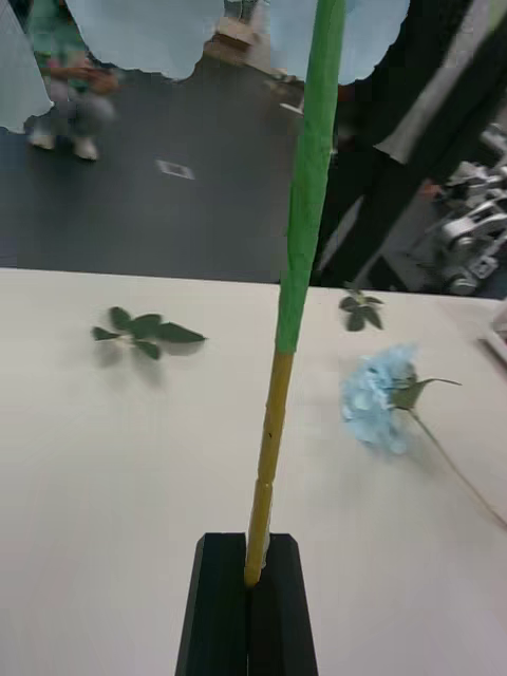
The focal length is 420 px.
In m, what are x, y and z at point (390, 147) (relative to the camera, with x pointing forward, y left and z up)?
(1.603, -0.542, 0.745)

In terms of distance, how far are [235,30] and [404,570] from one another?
558.9 cm

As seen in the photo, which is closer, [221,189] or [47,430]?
[47,430]

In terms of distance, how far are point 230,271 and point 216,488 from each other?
1.68 m

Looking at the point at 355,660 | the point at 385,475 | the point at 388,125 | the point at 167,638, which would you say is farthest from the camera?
the point at 388,125

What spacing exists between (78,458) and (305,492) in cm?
24.2

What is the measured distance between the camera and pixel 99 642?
29.4cm

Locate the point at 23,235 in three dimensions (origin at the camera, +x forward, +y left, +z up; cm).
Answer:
(157.2, 86.9, 39.6)

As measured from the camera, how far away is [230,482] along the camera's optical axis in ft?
1.40

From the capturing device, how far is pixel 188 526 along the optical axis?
37.9 centimetres

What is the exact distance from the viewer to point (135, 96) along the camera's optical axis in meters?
3.07

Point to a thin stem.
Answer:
(306, 211)

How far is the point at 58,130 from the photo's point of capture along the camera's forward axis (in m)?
1.96

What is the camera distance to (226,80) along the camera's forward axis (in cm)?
458.0

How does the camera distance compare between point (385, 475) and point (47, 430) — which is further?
point (385, 475)

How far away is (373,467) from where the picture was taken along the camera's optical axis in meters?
0.53

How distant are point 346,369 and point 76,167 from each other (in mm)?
1972

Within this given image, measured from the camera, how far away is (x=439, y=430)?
25.67 inches
